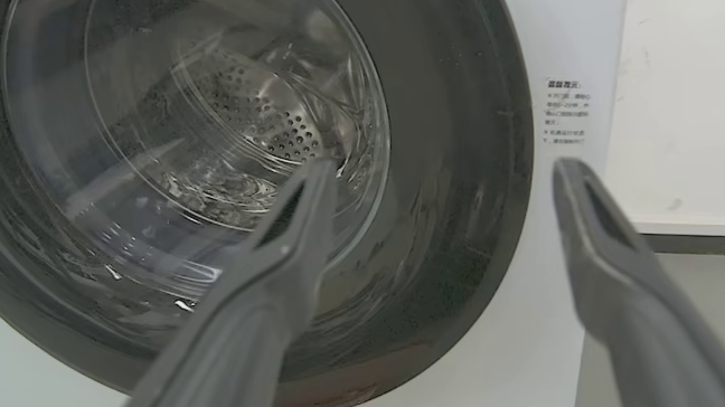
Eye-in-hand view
Which one is deeper in the image, the surface at (348,131) or the surface at (100,148)? Tell me briefly. The farther one is the surface at (100,148).
Please compute the straight-line distance between the surface at (100,148) and the surface at (121,28). I need it in inches. A rough figure will do. Tell me briefly. 4 inches
does the surface at (121,28) exceed 10 inches in distance from the camera Yes
what is the distance from camera to the surface at (243,125) minus the distance to the surface at (410,197)
I need it in inches. A rough figure will do. Tell me briefly. It's 4 inches deeper.
